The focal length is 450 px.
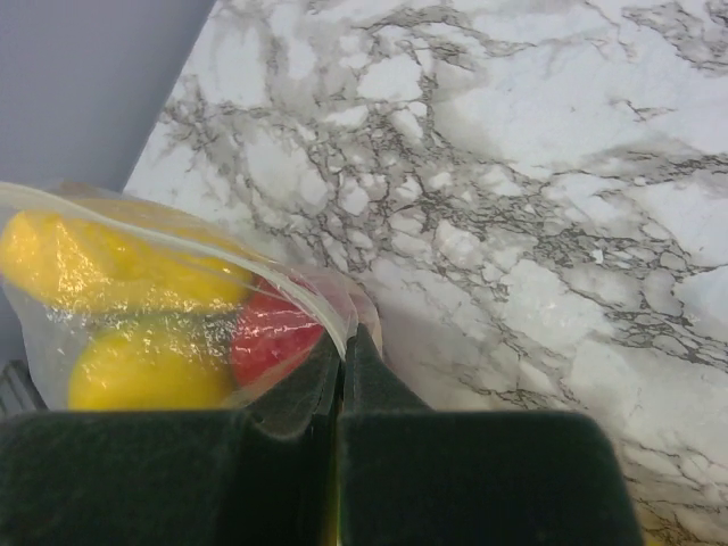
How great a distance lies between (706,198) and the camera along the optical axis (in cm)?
23.1

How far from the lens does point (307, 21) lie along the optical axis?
0.40 m

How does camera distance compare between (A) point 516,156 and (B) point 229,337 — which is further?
(A) point 516,156

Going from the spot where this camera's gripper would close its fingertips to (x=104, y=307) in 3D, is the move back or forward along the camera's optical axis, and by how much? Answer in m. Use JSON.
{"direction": "forward", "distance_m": 0.040}

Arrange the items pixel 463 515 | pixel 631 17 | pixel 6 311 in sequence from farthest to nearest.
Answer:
pixel 6 311 → pixel 631 17 → pixel 463 515

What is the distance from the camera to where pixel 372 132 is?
0.34 metres

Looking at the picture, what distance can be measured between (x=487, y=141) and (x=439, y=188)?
0.142ft

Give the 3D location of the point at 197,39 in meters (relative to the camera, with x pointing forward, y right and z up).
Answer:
(0.523, -0.201, 0.279)

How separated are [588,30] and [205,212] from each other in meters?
0.34

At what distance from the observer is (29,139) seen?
1.514ft

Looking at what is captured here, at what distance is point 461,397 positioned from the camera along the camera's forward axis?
27.7 cm

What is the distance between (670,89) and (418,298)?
0.623ft

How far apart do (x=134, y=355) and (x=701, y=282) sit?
0.27 m

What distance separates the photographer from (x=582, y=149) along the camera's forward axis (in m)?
0.27

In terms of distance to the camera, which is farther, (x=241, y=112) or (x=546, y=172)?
(x=241, y=112)

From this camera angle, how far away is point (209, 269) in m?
0.19

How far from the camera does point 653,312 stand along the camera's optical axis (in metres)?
0.23

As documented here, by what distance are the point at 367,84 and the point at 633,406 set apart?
28.8 cm

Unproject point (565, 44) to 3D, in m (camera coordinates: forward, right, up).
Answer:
(0.282, 0.127, 0.147)

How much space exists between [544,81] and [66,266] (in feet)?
0.95

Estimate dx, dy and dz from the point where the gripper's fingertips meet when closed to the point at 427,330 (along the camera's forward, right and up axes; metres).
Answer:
(0.146, 0.046, -0.017)

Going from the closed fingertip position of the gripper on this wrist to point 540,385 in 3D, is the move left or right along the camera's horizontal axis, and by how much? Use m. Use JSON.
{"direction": "right", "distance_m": 0.106}

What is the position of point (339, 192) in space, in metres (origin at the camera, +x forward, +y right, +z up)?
(0.350, -0.022, 0.065)

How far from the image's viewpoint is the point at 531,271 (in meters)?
0.27

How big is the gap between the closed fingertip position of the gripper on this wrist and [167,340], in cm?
8.4

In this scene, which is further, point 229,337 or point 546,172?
point 546,172

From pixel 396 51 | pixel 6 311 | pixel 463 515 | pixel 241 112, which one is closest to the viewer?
pixel 463 515
